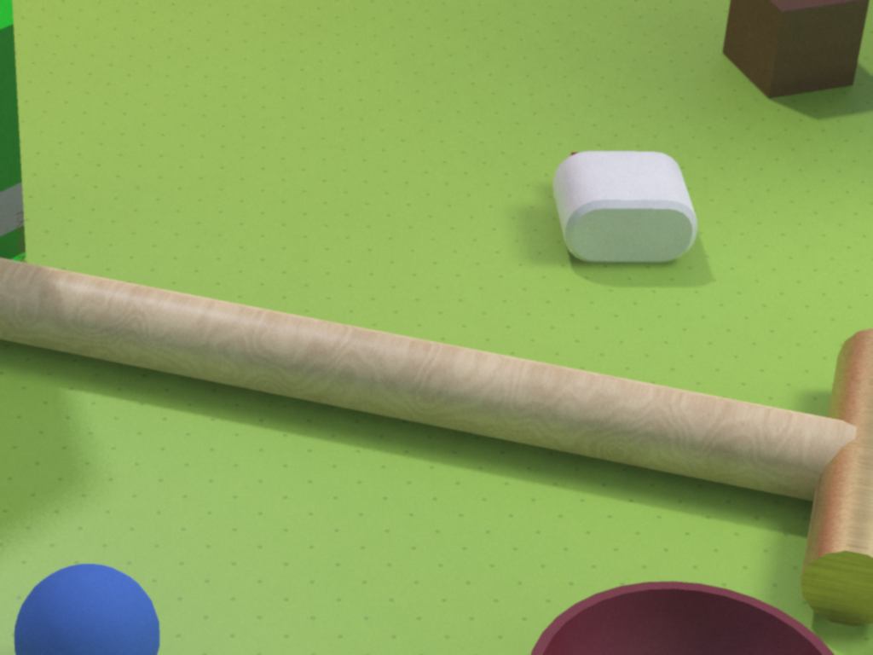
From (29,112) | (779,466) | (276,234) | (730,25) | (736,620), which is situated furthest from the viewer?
(730,25)

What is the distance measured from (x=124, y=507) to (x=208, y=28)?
0.29m

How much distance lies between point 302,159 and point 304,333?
144mm

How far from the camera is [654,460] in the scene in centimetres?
66.3

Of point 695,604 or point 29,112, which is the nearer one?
point 695,604

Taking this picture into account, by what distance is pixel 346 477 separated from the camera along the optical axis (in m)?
0.66

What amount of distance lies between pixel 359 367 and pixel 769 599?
14.0 cm

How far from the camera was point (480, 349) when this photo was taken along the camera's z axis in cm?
72.0

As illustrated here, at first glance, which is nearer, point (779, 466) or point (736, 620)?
point (736, 620)

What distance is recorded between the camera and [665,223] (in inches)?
29.73

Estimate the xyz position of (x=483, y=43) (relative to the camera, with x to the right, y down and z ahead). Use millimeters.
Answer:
(19, -112, 887)

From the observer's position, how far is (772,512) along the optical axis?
66.2 centimetres

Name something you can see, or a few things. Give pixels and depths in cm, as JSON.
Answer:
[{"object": "plug", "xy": [624, 207], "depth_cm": 75.0}]

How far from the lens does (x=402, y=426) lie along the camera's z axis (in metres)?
0.69

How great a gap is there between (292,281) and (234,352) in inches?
2.80

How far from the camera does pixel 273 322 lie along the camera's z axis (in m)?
0.68

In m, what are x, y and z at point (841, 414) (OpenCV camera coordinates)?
(0.121, 0.026, 0.667)

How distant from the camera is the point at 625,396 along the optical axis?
2.173 feet
